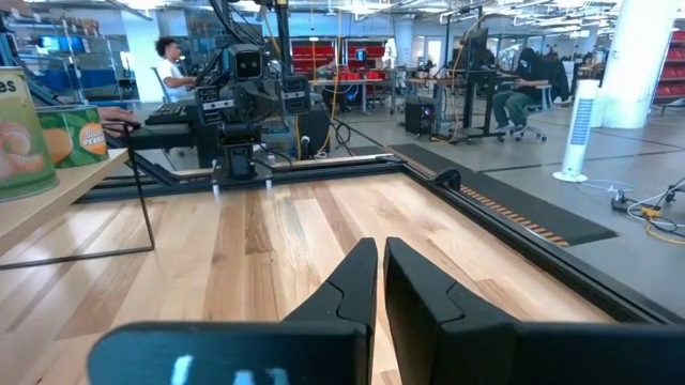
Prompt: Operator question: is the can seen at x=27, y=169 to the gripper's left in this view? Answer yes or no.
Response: yes

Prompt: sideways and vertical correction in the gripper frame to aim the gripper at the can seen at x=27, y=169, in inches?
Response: left 10.6 in and down 0.9 in

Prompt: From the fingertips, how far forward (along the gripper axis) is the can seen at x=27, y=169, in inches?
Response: 6.8 in

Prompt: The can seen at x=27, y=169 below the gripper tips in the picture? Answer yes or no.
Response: no

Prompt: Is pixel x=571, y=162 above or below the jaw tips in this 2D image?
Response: above

